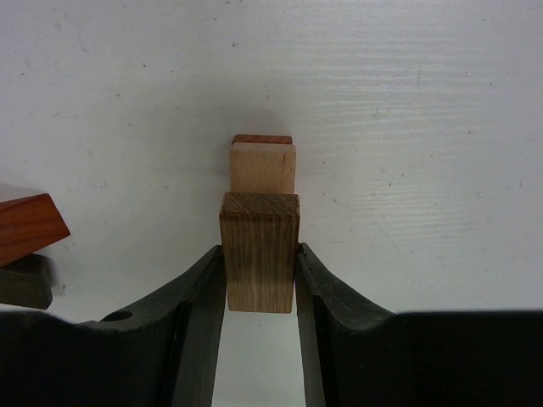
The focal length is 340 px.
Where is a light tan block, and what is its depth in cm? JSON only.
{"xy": [263, 168], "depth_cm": 15.0}
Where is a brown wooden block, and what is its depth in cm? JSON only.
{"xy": [260, 246], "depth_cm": 13.5}
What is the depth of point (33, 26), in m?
0.15
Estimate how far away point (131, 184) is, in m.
0.19
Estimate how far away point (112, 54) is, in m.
0.16
